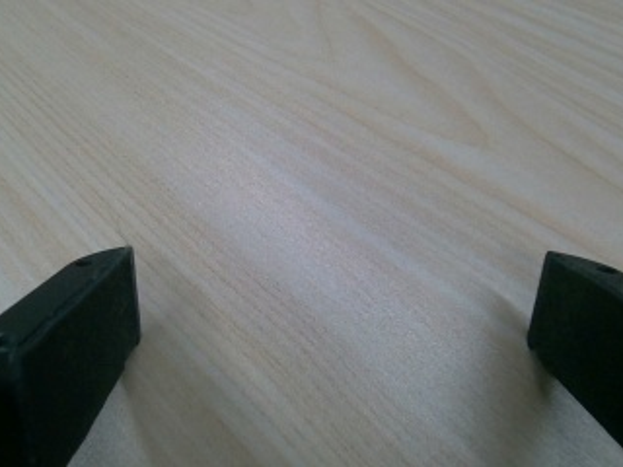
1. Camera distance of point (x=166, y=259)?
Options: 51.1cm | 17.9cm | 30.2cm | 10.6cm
10.6cm
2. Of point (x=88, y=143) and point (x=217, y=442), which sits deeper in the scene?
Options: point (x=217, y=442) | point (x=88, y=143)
point (x=88, y=143)
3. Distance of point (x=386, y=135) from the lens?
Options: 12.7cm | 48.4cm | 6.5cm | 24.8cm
12.7cm
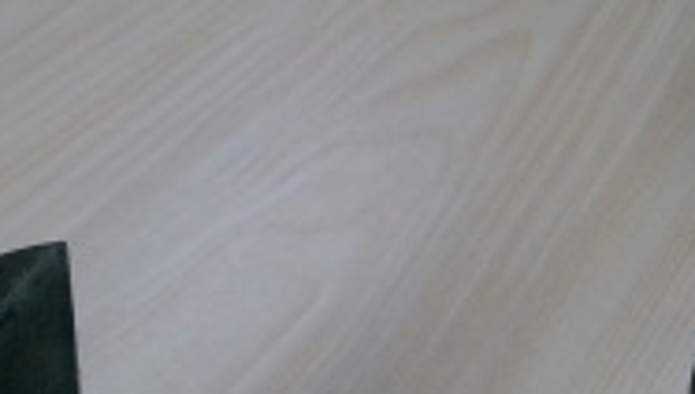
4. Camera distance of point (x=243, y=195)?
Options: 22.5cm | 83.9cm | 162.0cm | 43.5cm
22.5cm
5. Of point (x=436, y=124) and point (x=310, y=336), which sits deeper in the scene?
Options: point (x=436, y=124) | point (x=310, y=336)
point (x=436, y=124)
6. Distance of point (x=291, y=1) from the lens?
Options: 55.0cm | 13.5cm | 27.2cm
27.2cm
